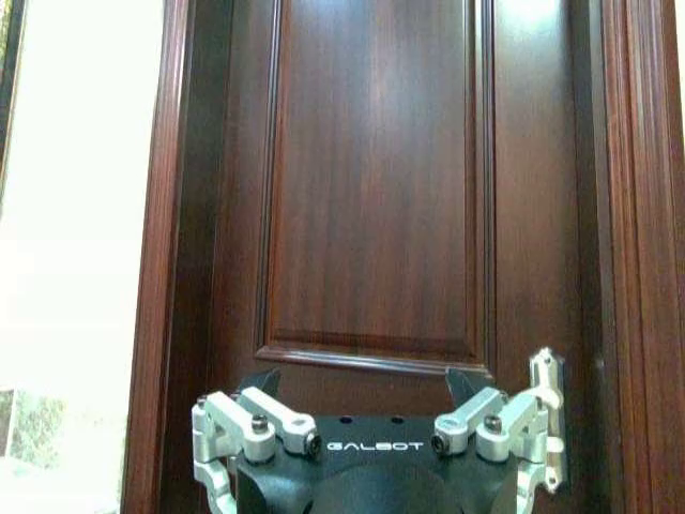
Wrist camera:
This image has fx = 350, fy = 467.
> does the camera sit more than 60 in from the door at pixel (374, 182)
Reply YES or NO.
NO
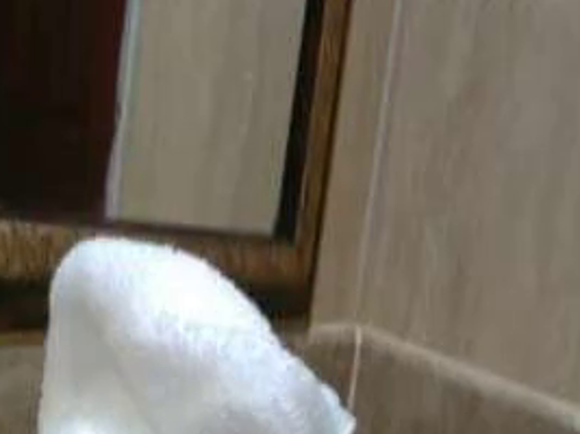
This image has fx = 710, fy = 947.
> does the camera sit more than 3 in from the white towel at pixel (174, 409)
Reply YES or NO.
YES
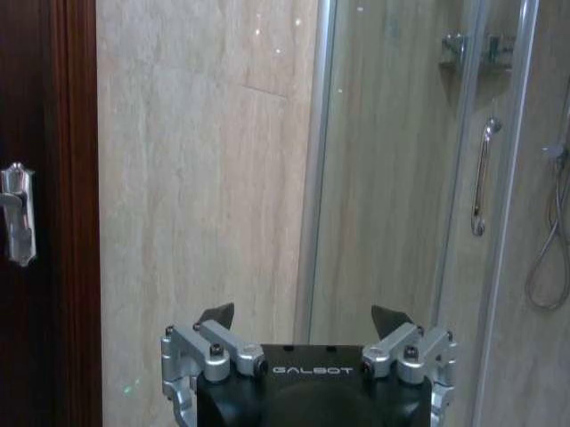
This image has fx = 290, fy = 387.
> does the camera sit more than 52 in from the shower door at pixel (401, 178)
Reply YES or NO.
NO
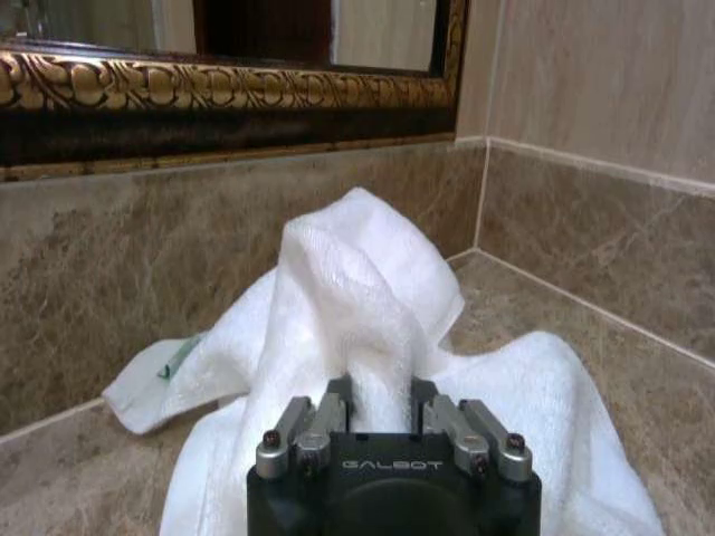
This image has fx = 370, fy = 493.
> does the camera sit more than 24 in from the surface at (561, 207)
Reply YES or NO.
NO
